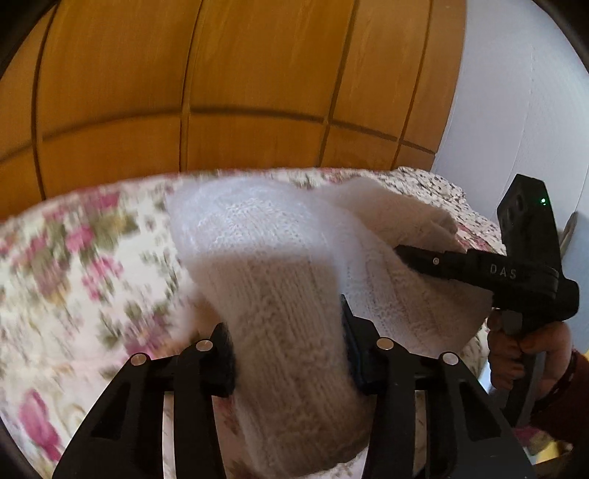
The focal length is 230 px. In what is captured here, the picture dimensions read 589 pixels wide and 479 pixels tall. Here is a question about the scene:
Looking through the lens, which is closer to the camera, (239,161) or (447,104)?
(239,161)

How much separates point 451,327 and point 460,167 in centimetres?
111.5

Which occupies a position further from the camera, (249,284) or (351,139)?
(351,139)

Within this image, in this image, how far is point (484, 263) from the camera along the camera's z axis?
10.6 cm

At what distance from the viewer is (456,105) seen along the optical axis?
76.7 cm

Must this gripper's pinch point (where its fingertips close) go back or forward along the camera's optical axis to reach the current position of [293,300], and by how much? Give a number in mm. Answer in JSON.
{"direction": "back", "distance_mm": 37}

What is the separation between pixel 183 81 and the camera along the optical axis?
33.9cm

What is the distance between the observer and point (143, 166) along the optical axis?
0.407 metres

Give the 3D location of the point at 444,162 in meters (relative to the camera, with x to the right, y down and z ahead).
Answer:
(0.779, -0.437, 0.936)

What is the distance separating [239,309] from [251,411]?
44 millimetres

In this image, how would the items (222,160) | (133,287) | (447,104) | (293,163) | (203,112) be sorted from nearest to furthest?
(133,287) < (203,112) < (222,160) < (293,163) < (447,104)

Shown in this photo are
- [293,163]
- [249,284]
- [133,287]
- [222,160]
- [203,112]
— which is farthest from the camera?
[293,163]

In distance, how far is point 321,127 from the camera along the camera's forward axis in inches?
22.92

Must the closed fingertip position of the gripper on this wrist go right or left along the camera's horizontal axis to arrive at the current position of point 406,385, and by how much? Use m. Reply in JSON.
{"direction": "right", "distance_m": 0.035}

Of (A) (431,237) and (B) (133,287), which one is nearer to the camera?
(A) (431,237)

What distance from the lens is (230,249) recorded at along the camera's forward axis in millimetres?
108

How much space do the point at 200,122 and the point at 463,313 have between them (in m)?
0.556

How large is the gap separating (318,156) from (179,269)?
0.548 m

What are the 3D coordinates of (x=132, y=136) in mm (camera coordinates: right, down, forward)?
(-349, -235, 352)

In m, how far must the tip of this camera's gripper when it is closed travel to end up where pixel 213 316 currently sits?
0.091

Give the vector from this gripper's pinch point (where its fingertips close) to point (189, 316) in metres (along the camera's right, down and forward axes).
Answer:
(-0.091, 0.026, 0.044)

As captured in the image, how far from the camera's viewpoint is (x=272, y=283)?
3.82 inches

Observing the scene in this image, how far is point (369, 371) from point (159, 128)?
534 millimetres

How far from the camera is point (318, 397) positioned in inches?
2.76

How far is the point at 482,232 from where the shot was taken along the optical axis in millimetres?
544

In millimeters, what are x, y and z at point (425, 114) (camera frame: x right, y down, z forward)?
(565, -569, 739)

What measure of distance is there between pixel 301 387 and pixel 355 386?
2.1 centimetres
